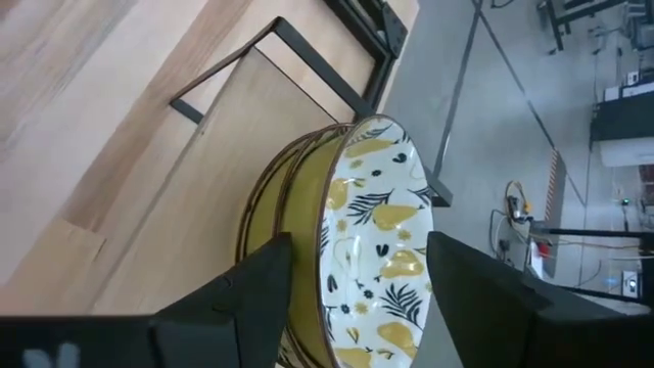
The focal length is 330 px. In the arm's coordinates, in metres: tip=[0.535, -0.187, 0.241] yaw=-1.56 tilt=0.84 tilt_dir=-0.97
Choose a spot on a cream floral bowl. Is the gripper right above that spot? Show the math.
Cream floral bowl: pixel (375, 221)
Going straight down, the gripper lands at: (222, 227)
Gap right in the picture: about 0.066 m
Gap up in the picture: about 0.003 m
Picture right, in the arm's axes = (cos(yaw), sin(yaw)) = (cos(-1.56), sin(-1.56)) = (0.011, -1.000)
Picture up, in the arm's axes = (-sin(yaw), cos(yaw)) = (1.000, 0.011)
Move = gap right * picture right + gap up * picture up = 0.066 * (0.011, -1.000) + 0.003 * (1.000, 0.011) = (0.004, -0.066) m
New position = tip + move = (0.535, -0.187) + (0.004, -0.066) = (0.539, -0.253) m
Length of the move = sqrt(0.004^2 + (-0.066)^2) = 0.066 m
Lined up (within 0.02 m)? 0.066 >= 0.02, so no
